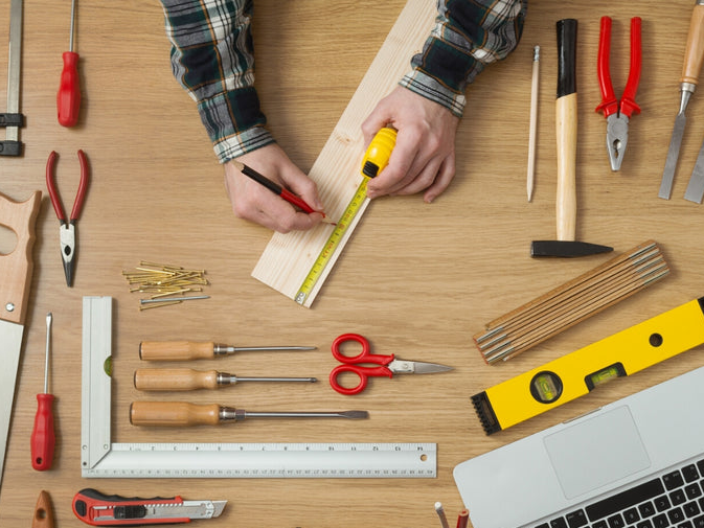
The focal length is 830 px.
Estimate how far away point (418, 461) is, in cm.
94.1
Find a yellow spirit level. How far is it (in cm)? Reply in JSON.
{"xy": [599, 364], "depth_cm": 93.8}
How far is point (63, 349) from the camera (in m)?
0.967
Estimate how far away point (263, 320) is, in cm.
96.8
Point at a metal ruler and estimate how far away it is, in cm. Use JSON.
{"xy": [213, 456], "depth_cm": 94.6}
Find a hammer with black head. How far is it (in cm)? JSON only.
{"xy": [567, 153], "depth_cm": 96.3}
